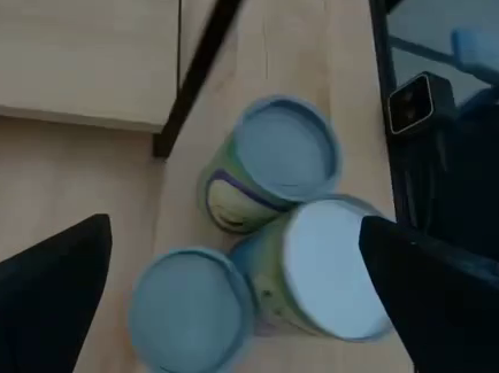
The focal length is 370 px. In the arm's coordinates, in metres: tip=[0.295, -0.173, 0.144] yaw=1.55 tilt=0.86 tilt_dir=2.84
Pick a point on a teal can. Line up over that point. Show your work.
Teal can: pixel (273, 168)
Where the gripper would land: (172, 288)
Error right in the picture ≈ 0.043 m
Error up in the picture ≈ 0.057 m
Picture right, in the arm's axes = (cos(yaw), sin(yaw)) = (cos(1.55), sin(1.55)) = (0.021, 1.000)
Picture up, in the arm's axes = (-sin(yaw), cos(yaw)) = (-1.000, 0.021)
Move = error right · picture right + error up · picture up = 0.043 · (0.021, 1.000) + 0.057 · (-1.000, 0.021) = (-0.056, 0.044) m
New position = tip + move = (0.295, -0.173) + (-0.056, 0.044) = (0.239, -0.129) m
Length of the move = √((-0.056)² + 0.044²) = 0.071 m
Lined up already (within 0.02 m)? 0.071 ≥ 0.02, so no
